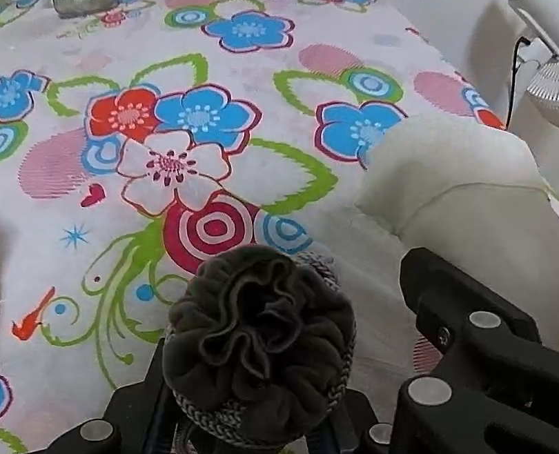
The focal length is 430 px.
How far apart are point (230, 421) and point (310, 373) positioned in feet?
0.06

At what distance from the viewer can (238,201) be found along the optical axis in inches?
8.71

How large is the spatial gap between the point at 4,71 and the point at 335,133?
0.30 metres

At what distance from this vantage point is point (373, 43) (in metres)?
0.35

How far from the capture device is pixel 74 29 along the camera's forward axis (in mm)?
360

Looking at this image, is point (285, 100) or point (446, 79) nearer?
point (285, 100)

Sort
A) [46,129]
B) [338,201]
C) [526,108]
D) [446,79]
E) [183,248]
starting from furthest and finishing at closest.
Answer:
[526,108] → [446,79] → [46,129] → [338,201] → [183,248]

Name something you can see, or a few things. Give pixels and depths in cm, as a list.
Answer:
- flowered tablecloth (163, 92): 28.4 cm
- white cloth (480, 230): 11.0 cm

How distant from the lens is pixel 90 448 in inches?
2.51

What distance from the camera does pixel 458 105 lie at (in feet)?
0.99

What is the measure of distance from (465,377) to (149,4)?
45.1 cm

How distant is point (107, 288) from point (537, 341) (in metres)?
0.17

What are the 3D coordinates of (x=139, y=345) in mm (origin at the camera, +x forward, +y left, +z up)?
(167, 58, -50)

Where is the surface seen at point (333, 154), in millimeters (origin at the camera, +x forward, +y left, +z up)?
(250, -33, 43)

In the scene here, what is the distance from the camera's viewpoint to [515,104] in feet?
1.98

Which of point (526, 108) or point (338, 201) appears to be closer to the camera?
point (338, 201)

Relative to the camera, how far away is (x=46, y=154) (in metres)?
0.24

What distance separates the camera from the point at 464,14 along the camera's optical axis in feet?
2.07
